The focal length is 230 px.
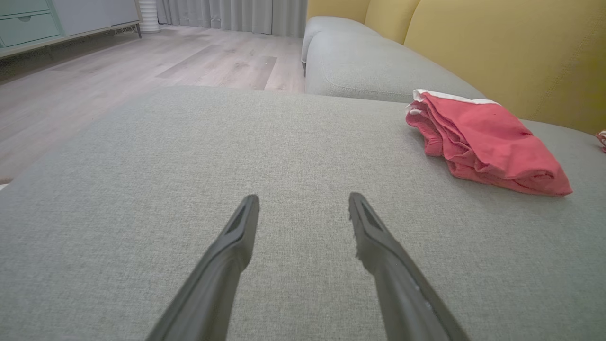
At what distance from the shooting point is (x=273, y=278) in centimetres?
17.1

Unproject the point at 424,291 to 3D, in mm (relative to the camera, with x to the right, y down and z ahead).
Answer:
(33, 30, 62)

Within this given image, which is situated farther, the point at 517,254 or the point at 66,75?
the point at 66,75

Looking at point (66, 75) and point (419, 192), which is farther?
point (66, 75)

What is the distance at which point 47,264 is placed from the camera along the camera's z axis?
163 mm

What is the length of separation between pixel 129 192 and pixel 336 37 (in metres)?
1.309

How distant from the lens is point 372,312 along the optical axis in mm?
162

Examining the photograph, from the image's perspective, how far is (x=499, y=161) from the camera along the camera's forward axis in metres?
0.234

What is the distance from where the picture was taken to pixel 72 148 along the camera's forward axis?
0.890 feet

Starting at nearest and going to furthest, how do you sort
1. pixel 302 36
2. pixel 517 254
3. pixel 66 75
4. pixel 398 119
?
pixel 517 254 → pixel 398 119 → pixel 66 75 → pixel 302 36

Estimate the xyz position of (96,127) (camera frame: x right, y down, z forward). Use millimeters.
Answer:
(-289, -74, 313)

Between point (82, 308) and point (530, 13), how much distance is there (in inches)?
45.03

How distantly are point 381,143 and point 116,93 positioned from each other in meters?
1.616

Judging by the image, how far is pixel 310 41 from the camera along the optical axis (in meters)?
1.499

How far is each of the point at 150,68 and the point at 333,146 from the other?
1.993 m

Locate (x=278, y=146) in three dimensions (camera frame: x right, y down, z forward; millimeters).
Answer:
(-30, -42, 285)

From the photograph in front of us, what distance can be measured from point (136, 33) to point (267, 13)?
5.722ft

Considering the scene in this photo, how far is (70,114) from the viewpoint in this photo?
1067mm

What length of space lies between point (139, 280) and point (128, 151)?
17.0cm

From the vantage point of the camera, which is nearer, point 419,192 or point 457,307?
point 457,307

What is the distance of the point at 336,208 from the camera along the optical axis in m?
0.220

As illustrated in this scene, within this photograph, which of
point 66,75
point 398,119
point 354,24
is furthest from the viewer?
point 354,24

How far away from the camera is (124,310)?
14.9 cm
